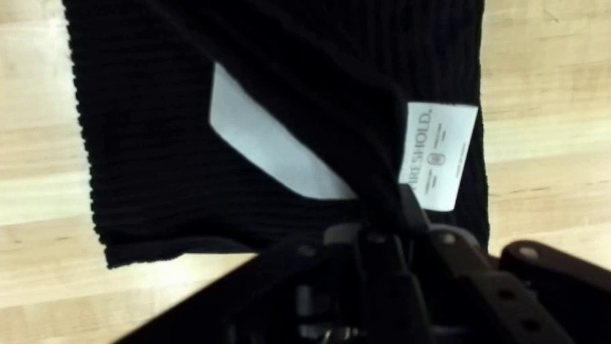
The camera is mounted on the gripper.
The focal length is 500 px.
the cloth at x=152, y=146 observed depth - 24.2 centimetres
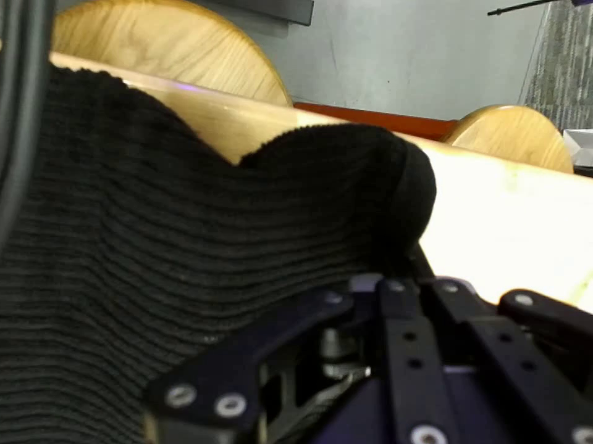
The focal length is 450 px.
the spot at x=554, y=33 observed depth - 166.7 centimetres
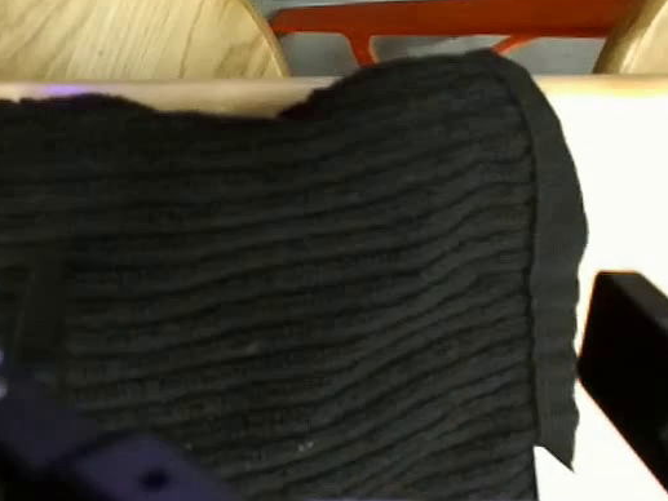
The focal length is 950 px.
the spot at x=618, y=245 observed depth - 29.0 centimetres
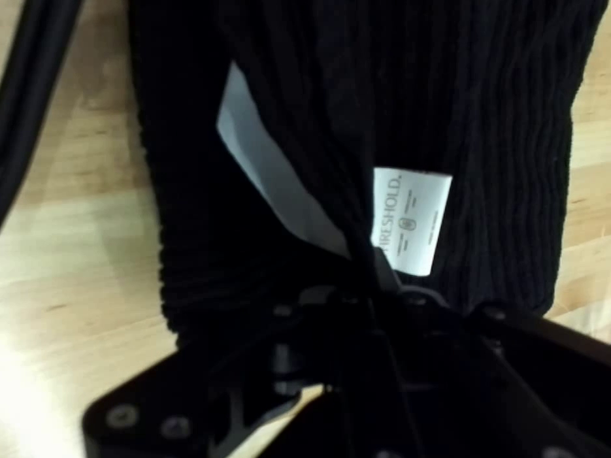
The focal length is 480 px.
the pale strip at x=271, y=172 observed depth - 14.8 centimetres
